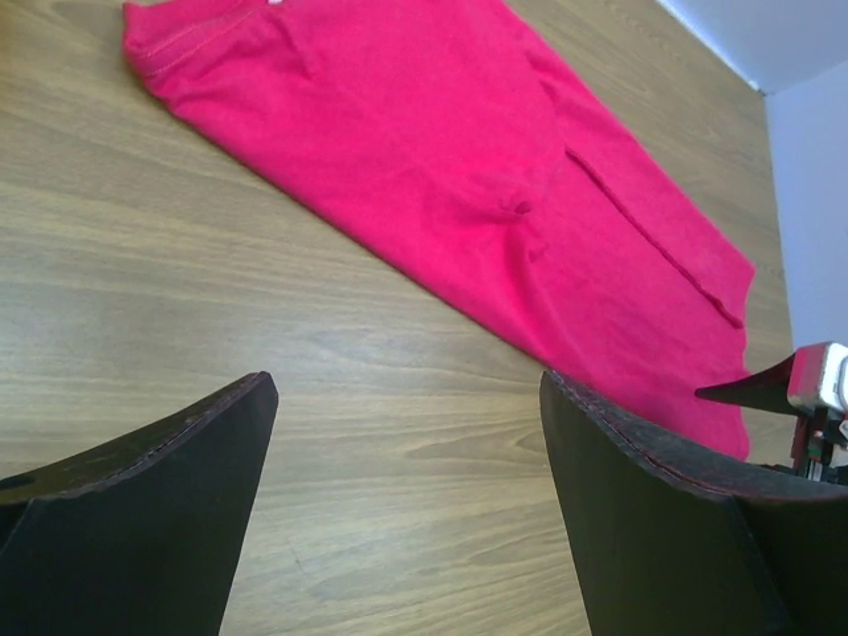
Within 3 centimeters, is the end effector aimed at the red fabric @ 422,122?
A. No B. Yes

A. No

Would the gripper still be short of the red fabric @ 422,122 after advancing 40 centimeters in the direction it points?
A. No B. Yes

A. No

